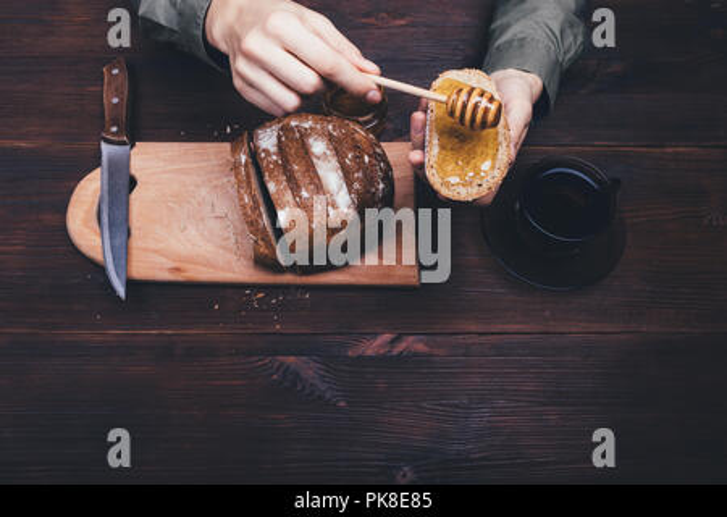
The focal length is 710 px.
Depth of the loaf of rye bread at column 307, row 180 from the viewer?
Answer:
69.7 centimeters.
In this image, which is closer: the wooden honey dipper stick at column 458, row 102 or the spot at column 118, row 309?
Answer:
The wooden honey dipper stick at column 458, row 102.
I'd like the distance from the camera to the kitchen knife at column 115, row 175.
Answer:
74.9 centimeters.
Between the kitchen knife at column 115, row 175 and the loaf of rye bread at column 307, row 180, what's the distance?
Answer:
21.4 centimeters.
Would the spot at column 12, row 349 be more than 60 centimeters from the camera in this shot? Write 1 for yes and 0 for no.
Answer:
1
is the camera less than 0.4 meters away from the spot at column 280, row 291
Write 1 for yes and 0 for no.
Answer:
0
